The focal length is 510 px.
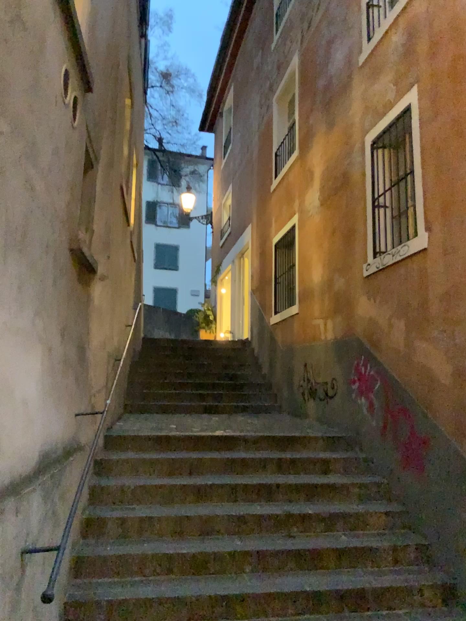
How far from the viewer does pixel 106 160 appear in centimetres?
495

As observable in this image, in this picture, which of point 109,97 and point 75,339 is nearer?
point 75,339

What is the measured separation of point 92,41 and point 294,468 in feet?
12.3

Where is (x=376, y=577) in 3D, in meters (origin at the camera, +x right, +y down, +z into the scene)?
(0.97, 1.84, 3.44)

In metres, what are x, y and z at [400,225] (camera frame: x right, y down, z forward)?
(1.47, -0.68, 4.48)

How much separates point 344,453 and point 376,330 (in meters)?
1.20

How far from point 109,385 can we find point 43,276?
2.12m

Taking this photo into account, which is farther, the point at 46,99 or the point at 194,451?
the point at 194,451

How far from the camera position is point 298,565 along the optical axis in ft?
11.7

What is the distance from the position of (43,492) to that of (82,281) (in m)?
2.22

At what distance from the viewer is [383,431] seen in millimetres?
4543

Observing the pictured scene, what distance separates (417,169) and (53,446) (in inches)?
137

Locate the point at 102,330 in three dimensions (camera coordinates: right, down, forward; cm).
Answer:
(-123, 25, 484)

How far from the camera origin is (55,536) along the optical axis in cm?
271

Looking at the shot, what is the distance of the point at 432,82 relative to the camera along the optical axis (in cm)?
411

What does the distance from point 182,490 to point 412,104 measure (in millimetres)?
3727

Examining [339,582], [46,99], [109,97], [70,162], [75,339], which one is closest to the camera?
[46,99]

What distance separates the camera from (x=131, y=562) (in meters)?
3.43

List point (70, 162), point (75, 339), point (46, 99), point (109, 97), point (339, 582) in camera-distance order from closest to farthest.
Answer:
1. point (46, 99)
2. point (339, 582)
3. point (70, 162)
4. point (75, 339)
5. point (109, 97)

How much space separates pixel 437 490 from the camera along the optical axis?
3.75 meters

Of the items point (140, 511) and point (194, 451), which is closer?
point (140, 511)

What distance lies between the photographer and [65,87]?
3.32 m

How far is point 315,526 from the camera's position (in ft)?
12.8
